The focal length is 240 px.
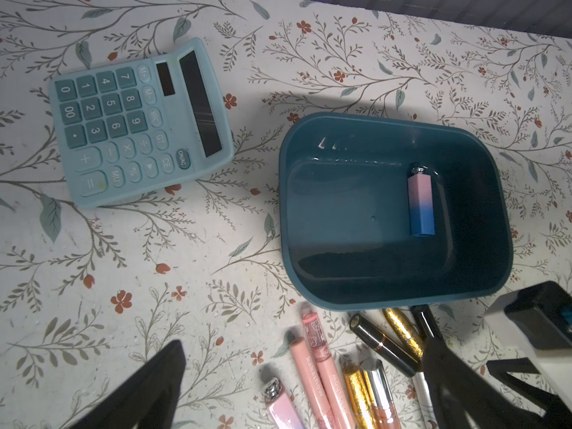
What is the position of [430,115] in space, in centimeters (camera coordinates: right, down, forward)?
(20.8, -13.2, 33.0)

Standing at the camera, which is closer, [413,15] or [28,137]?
[28,137]

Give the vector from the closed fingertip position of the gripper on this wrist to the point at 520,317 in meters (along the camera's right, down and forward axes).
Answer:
(0.150, 0.014, 0.055)

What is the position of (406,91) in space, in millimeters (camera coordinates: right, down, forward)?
(171, -163, 329)

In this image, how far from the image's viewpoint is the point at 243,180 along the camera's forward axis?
26.1 centimetres

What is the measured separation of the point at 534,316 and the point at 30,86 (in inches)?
17.34

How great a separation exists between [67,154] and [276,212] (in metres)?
0.190

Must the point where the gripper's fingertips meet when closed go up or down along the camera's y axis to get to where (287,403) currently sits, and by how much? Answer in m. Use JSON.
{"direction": "down", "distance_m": 0.104}

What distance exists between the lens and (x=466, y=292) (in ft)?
0.696

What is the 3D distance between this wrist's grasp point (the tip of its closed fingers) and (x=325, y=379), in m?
0.166

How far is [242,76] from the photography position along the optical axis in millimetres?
283

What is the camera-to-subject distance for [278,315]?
0.242 meters

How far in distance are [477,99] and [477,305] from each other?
0.290 m

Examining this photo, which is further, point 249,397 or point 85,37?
point 85,37

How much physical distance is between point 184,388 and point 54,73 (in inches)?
11.79

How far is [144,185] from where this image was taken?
22.2 cm

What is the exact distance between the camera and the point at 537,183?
13.63 inches

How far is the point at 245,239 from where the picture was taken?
9.84 inches

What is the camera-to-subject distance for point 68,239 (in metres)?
0.222

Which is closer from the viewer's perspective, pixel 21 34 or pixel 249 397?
pixel 249 397

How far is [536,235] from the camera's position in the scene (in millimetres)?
327

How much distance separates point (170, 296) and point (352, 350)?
188 millimetres

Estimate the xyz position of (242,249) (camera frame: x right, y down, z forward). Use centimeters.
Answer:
(-4.3, 3.3, 24.7)

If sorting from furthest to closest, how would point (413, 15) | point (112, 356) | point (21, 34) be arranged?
point (413, 15) → point (21, 34) → point (112, 356)

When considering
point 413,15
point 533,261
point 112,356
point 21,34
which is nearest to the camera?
point 112,356

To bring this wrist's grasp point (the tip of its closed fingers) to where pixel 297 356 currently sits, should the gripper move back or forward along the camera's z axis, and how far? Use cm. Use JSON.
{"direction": "forward", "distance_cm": 13.2}

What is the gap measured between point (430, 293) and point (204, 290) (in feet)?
0.696
